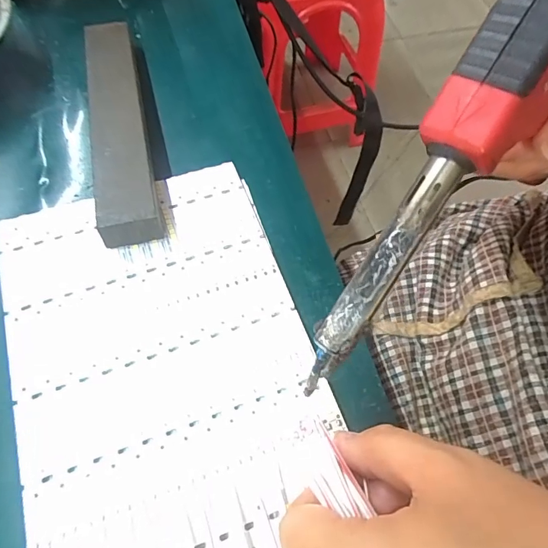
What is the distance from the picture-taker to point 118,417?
0.651 ft

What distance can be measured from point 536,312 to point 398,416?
10.0 centimetres

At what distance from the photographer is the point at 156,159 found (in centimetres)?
26.2

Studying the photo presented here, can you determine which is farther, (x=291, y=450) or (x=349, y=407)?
(x=349, y=407)

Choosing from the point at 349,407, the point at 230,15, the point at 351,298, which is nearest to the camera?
the point at 351,298

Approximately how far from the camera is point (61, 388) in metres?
0.203

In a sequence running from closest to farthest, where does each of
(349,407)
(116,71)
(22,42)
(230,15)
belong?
(349,407)
(116,71)
(22,42)
(230,15)

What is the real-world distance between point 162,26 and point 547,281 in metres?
0.337

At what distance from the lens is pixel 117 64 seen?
294mm

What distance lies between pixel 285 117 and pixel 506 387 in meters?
1.029

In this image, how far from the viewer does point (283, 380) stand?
20.9 centimetres

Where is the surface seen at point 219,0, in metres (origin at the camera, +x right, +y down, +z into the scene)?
(-0.048, -0.242, 0.375)

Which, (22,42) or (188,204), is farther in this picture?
(22,42)

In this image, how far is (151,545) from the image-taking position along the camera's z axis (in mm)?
176

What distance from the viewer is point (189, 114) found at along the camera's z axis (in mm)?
299

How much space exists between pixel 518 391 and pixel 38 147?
32.3 cm

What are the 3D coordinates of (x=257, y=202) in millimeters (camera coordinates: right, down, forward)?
(-11, -45, 267)

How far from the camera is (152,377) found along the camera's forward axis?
0.682 feet

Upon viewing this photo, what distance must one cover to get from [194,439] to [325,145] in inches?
46.57

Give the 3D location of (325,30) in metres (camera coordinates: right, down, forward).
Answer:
(0.146, -0.689, 1.201)

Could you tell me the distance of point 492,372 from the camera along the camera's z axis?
0.235 meters

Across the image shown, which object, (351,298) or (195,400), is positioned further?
(195,400)

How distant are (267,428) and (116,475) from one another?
69 millimetres
